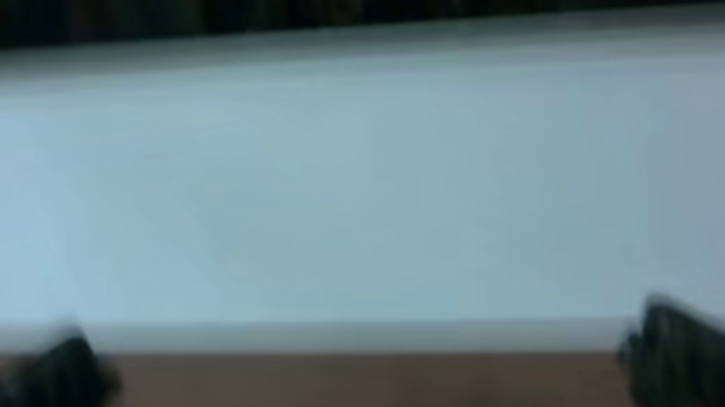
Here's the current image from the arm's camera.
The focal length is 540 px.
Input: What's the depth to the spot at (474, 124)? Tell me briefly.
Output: The depth of the spot at (474, 124) is 23.7 inches.
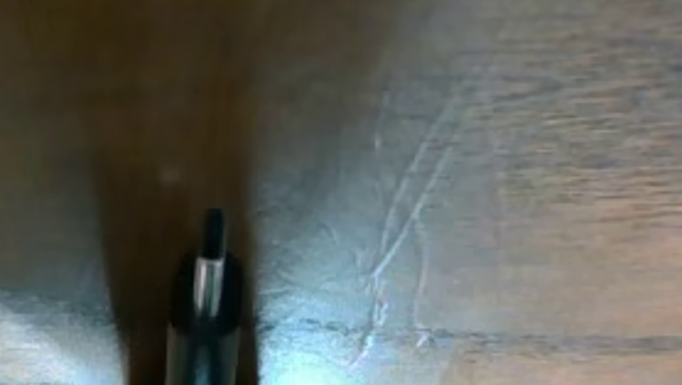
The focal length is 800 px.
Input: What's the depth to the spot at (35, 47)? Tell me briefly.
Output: The depth of the spot at (35, 47) is 2.3 inches.
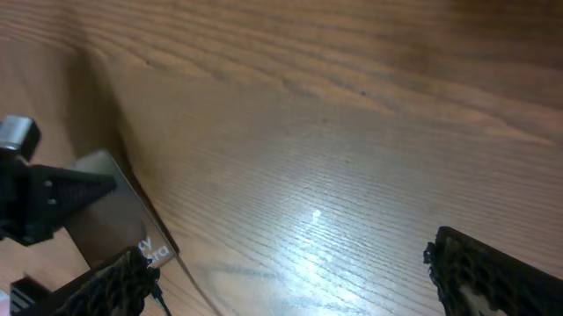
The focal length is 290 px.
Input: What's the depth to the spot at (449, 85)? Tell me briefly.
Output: The depth of the spot at (449, 85) is 8.4 inches.
